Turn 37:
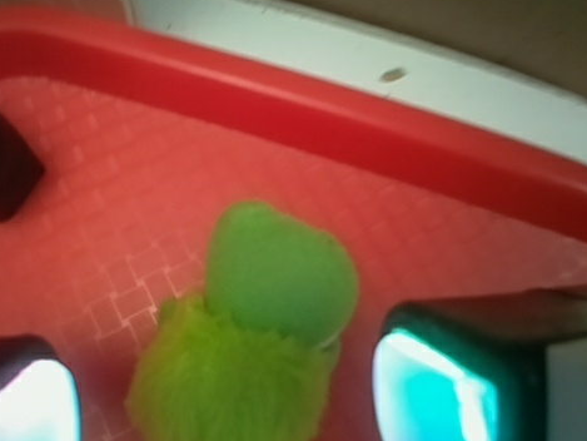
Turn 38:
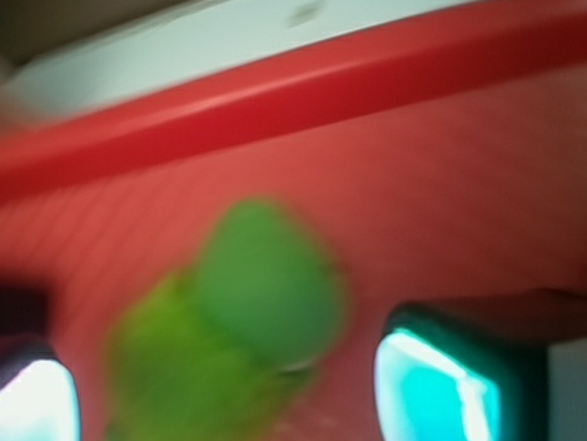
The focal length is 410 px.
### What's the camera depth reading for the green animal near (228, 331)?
0.112 m

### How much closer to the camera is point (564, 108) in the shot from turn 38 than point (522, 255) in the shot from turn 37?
0.022 m

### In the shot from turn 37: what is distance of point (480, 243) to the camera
0.137 m

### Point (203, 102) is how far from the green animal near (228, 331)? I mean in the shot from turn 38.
0.061 m

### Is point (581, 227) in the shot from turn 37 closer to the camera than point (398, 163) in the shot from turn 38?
No

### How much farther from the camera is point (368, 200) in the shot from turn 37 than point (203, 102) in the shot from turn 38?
0.029 m

